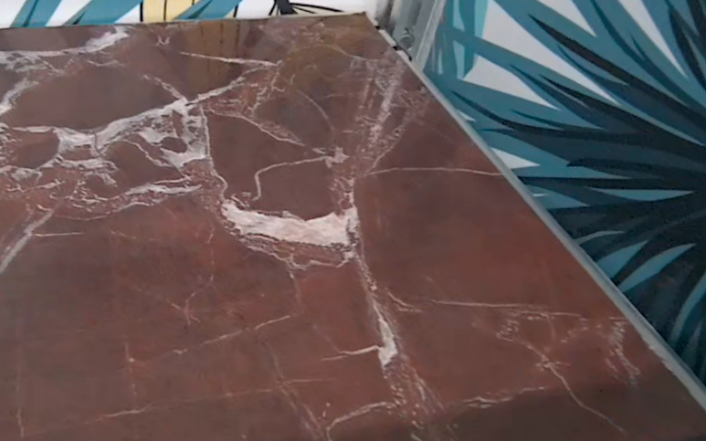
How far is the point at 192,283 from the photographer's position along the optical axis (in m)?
0.249

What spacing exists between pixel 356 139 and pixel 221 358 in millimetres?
161

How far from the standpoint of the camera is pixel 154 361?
21.8cm

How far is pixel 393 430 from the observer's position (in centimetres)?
22.7

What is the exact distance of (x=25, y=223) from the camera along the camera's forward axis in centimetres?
24.7

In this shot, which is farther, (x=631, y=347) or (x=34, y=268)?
(x=631, y=347)

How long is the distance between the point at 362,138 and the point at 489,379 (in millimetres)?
149

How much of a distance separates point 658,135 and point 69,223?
0.984ft

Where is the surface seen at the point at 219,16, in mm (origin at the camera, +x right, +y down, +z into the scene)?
(-103, -142, 458)

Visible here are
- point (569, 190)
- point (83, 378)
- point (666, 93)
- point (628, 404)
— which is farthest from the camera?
point (569, 190)

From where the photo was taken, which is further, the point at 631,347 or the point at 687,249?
the point at 687,249

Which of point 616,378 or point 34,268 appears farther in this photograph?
point 616,378

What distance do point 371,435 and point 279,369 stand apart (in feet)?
0.129

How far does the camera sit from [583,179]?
409mm

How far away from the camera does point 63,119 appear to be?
30.3 centimetres

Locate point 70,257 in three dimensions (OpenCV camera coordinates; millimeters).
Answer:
(-120, 15, 241)

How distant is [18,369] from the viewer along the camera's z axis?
0.199 m

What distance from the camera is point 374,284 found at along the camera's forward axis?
276 millimetres

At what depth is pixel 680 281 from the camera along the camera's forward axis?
14.37 inches

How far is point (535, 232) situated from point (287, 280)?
132mm

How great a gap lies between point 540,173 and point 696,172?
0.099 metres

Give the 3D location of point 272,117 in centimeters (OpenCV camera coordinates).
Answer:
(-4.8, -5.4, 34.9)

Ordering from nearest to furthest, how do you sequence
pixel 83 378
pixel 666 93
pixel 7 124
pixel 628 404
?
pixel 83 378
pixel 628 404
pixel 7 124
pixel 666 93
